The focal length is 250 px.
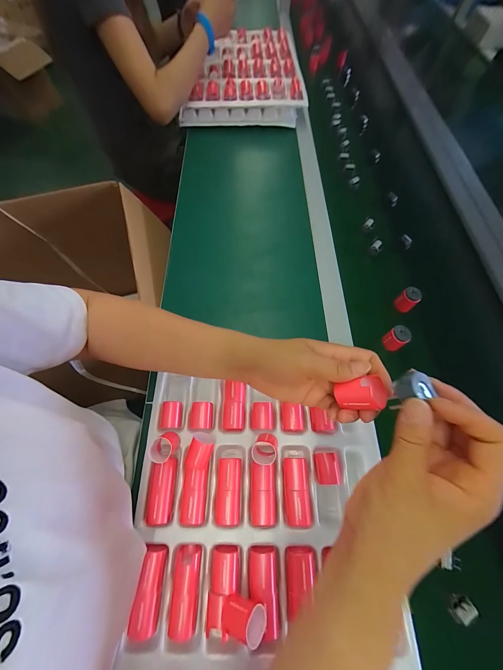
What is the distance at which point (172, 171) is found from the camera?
85.3 cm

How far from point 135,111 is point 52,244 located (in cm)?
44.5

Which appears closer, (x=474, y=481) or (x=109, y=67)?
(x=474, y=481)

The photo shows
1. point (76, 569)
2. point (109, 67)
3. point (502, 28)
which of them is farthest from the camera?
point (502, 28)

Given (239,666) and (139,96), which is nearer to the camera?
(239,666)

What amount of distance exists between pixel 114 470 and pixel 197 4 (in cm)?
109.8

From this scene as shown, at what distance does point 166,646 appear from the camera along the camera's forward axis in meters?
0.27

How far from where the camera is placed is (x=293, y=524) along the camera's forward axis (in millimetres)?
301

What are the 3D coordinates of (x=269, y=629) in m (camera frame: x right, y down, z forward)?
(0.019, 0.306, 0.259)

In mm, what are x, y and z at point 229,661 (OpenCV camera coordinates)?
(-23, 340, 260)

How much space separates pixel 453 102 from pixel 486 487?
1.95m

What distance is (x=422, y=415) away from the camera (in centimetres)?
17.1

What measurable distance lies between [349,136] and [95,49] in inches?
24.83

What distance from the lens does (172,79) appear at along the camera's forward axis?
0.59 m

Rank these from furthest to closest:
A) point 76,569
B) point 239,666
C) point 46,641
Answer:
1. point 239,666
2. point 76,569
3. point 46,641

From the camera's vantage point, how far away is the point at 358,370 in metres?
0.23

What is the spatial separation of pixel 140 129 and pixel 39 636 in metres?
1.04

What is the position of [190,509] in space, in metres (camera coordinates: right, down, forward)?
(-0.075, 0.214, 0.306)

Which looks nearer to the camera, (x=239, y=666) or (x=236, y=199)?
(x=239, y=666)

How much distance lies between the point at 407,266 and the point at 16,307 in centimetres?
61.8

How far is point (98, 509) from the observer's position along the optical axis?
21.2 cm

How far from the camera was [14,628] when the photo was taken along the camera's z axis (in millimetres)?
138

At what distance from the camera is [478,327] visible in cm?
54.7
